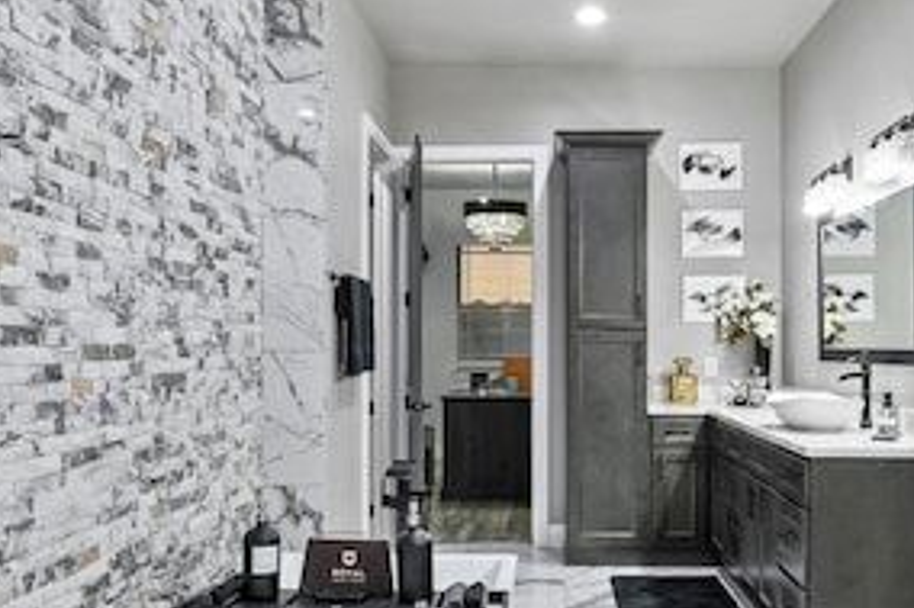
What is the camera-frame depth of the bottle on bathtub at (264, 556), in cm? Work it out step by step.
Edge pixels: (263, 520), (260, 602)
True size across the view: about 21.5 cm
Apparent size = sqrt((263 - 260)^2 + (602 - 520)^2) = 82 px
Focal length: about 930 px
Distance from the camera = focal length * true size / apparent size = 930 * 21.5 / 82 = 243.8 cm
